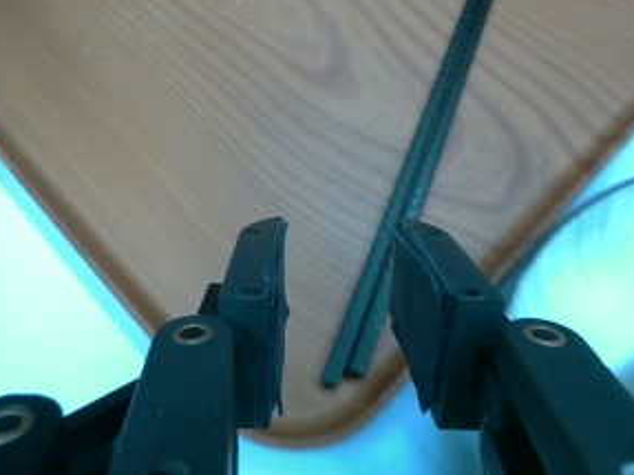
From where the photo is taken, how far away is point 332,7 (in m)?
0.210

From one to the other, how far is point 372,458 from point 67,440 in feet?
0.372

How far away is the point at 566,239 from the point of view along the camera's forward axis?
0.148 meters

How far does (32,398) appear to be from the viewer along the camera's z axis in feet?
0.196

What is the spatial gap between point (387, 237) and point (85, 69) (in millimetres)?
143

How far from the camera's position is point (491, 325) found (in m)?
0.075

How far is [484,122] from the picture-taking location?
19.2 cm

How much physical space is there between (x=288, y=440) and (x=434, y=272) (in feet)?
0.279

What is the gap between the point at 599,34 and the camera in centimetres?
20.8

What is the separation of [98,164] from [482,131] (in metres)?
0.150

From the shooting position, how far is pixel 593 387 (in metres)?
0.060

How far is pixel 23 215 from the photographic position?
0.175 m

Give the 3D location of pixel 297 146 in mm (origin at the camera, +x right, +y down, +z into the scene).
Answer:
(-8, -35, 186)

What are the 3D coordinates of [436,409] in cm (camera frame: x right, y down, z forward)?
(2.0, 2.9, 8.1)

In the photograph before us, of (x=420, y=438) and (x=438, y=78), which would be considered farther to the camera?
(x=438, y=78)

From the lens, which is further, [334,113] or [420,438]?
[334,113]

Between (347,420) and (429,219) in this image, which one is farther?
(429,219)
